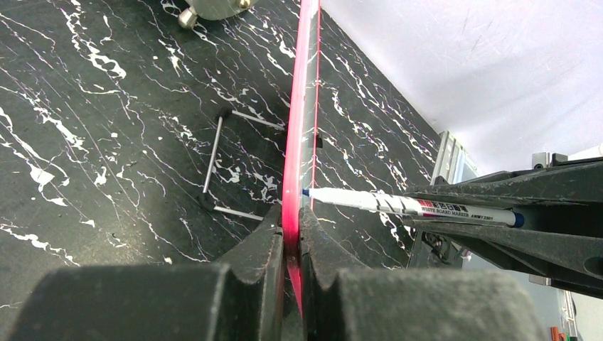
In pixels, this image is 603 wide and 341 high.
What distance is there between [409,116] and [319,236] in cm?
73.0

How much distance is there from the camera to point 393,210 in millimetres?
163

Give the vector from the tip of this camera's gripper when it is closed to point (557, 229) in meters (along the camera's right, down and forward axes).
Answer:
(0.143, 0.013, 0.014)

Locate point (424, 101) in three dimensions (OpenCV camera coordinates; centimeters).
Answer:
(33.5, -18.9, 80.0)

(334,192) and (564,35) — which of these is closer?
(334,192)

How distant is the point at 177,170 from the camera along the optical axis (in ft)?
1.196

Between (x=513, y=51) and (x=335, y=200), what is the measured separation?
2.352 feet

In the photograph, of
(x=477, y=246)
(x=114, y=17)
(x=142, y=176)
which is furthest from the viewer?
(x=114, y=17)

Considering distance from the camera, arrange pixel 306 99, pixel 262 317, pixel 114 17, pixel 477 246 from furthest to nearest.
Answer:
pixel 114 17 > pixel 477 246 > pixel 306 99 > pixel 262 317

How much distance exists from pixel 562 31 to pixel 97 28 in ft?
2.649

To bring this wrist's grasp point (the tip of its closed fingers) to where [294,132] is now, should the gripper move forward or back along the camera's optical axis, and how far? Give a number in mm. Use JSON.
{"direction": "back", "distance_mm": 24}

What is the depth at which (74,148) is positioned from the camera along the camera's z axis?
31.2 cm

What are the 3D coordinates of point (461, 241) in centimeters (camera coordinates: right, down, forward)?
(9.7, 4.0, 17.9)

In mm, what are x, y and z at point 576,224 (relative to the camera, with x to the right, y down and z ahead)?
(145, 27, 157)

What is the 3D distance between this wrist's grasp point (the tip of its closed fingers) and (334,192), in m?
0.025

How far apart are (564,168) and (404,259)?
0.410 meters

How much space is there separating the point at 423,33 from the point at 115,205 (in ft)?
2.348

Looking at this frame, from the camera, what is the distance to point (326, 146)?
0.535m

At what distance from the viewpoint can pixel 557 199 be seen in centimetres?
14.0

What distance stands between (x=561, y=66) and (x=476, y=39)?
0.577 feet

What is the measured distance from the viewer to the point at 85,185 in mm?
304

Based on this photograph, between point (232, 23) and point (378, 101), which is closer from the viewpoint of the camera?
point (232, 23)

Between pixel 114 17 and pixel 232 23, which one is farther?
pixel 232 23

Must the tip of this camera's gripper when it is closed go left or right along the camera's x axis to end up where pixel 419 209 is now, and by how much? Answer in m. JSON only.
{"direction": "right", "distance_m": 0.069}

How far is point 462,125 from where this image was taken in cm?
79.8

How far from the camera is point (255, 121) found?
465 mm

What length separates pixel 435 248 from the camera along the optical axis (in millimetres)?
582
